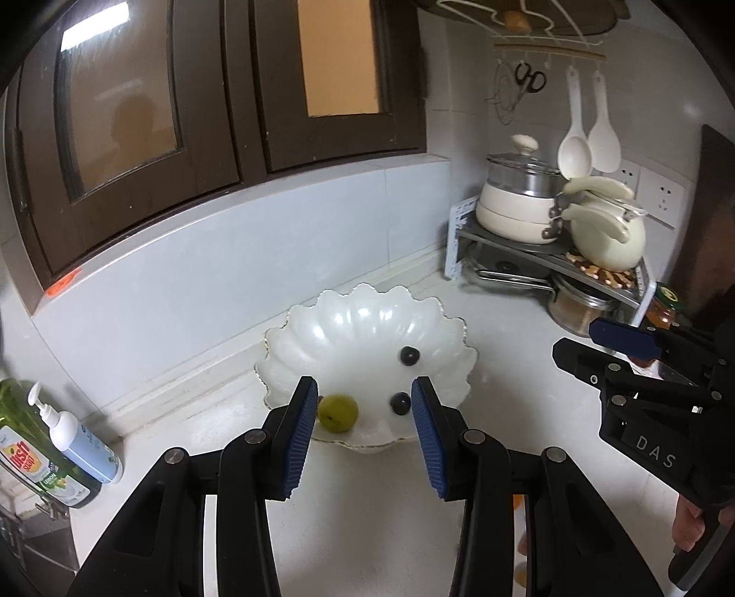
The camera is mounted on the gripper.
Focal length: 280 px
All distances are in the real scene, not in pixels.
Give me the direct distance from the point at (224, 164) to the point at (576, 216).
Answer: Close to 0.544 meters.
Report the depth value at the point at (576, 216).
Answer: Maybe 0.340 meters.
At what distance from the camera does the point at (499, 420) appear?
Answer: Around 0.323 meters.
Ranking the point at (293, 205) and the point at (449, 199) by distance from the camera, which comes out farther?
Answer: Probably the point at (449, 199).
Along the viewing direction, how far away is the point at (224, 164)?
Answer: It's 0.329 meters away.
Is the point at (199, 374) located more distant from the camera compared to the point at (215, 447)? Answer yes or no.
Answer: yes
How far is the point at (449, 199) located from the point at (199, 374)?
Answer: Roughly 0.587 meters.
